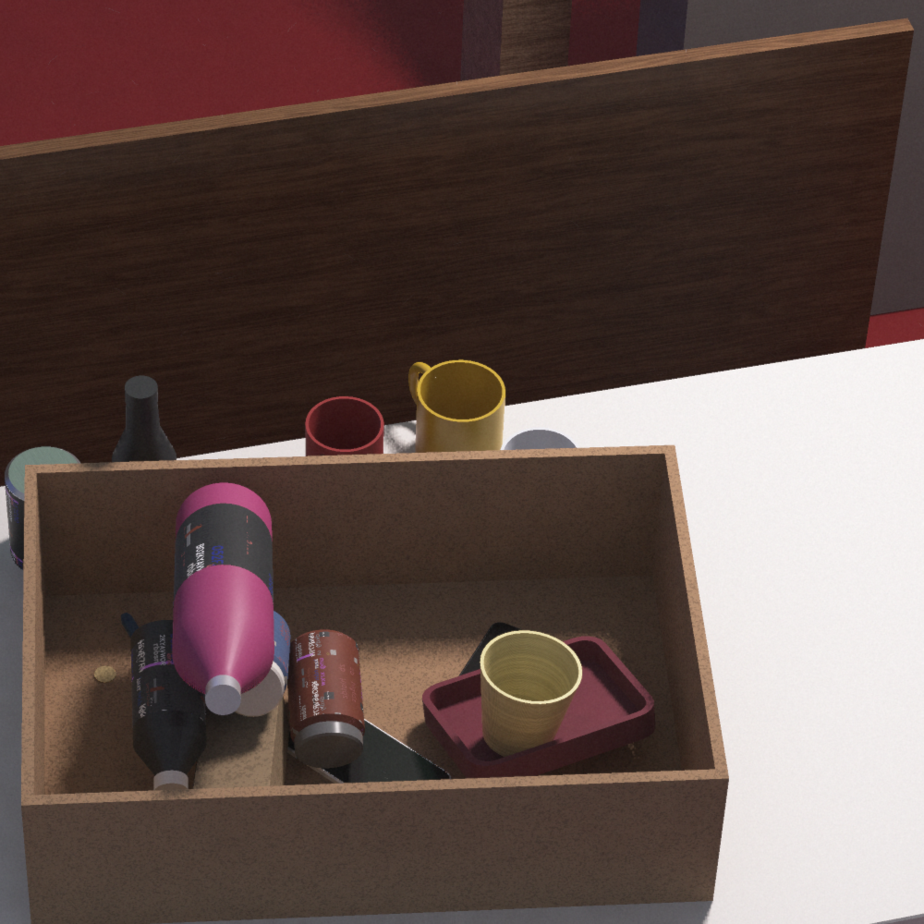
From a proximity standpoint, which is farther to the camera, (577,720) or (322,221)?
(322,221)

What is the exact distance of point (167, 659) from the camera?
324.4 cm

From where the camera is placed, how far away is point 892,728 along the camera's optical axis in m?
3.385

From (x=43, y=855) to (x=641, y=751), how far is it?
0.574 m

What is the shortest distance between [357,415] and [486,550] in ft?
0.690

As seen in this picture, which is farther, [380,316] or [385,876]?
[380,316]

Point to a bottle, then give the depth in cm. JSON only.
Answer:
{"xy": [223, 594], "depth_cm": 315.3}

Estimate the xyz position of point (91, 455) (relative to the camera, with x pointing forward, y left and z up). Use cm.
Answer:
(396.0, 40.2, 0.7)

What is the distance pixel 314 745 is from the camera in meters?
3.277

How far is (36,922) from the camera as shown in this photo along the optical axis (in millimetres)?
3187

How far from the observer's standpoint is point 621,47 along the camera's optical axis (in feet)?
17.792

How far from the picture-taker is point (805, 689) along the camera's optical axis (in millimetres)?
3414

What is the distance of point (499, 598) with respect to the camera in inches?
136.96

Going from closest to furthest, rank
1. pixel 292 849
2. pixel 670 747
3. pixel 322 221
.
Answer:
pixel 292 849, pixel 670 747, pixel 322 221

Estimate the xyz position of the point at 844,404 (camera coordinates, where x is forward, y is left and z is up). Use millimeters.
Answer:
(3683, -385, 58)

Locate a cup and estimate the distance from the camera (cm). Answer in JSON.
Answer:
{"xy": [526, 689], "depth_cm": 331.1}

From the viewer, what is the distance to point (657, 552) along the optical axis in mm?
3462

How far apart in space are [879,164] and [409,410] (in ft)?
1.900

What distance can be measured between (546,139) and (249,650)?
88.5 cm
